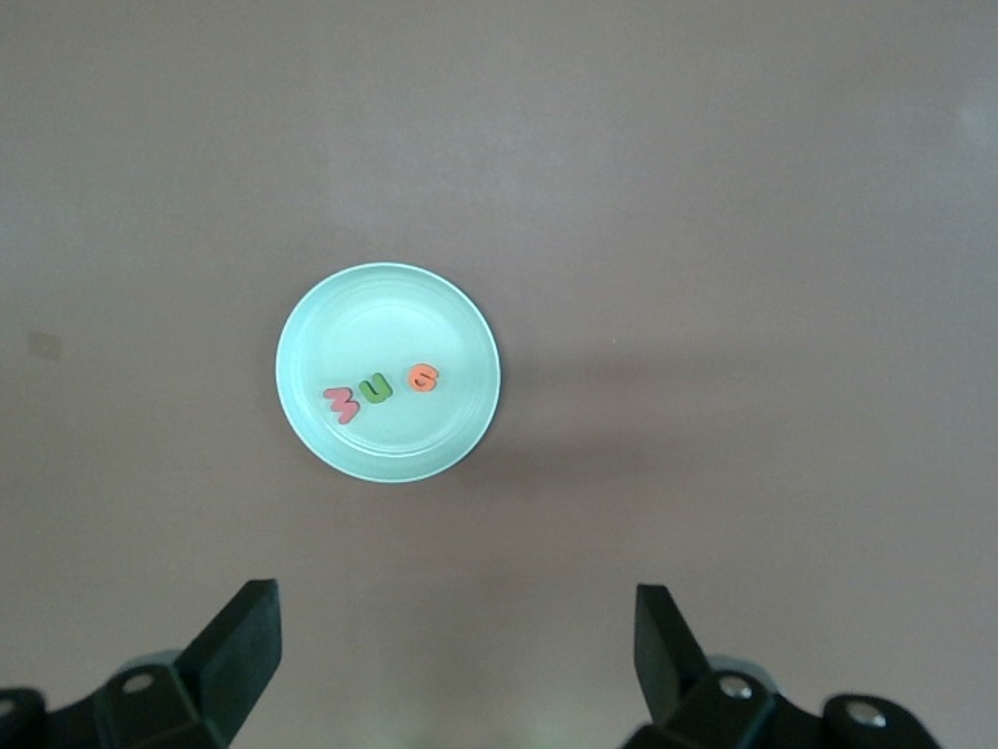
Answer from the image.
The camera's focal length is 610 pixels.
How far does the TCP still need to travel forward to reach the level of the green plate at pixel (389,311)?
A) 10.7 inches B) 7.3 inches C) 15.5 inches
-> C) 15.5 inches
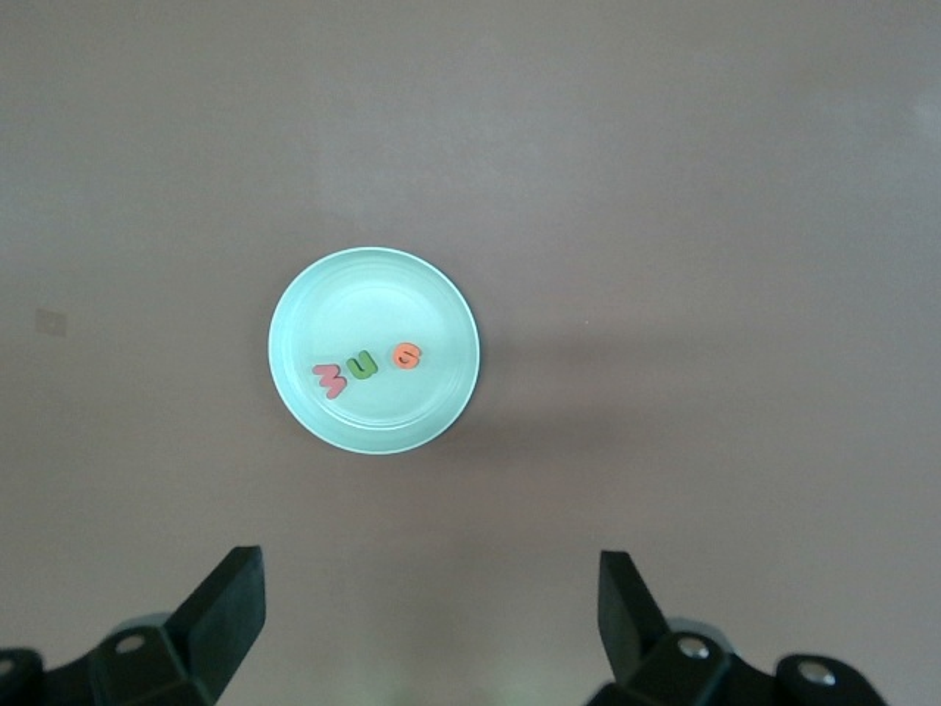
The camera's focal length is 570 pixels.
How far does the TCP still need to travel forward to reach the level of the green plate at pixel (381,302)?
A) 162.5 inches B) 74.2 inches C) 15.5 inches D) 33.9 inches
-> C) 15.5 inches
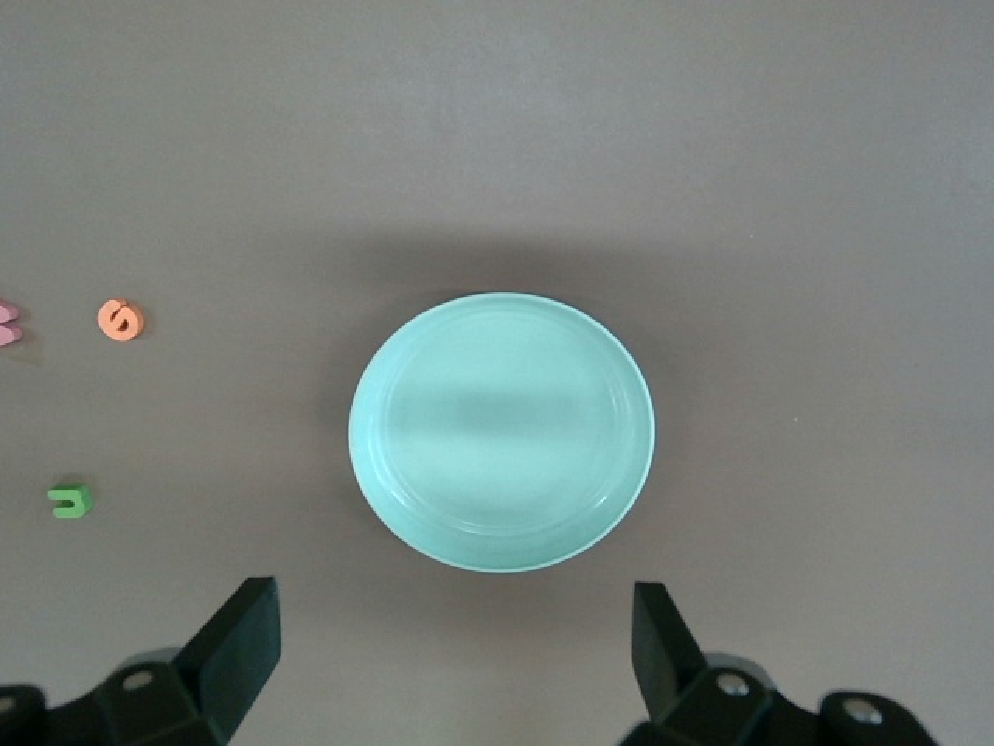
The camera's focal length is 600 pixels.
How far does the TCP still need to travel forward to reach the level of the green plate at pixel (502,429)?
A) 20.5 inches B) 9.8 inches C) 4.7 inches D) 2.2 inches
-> B) 9.8 inches
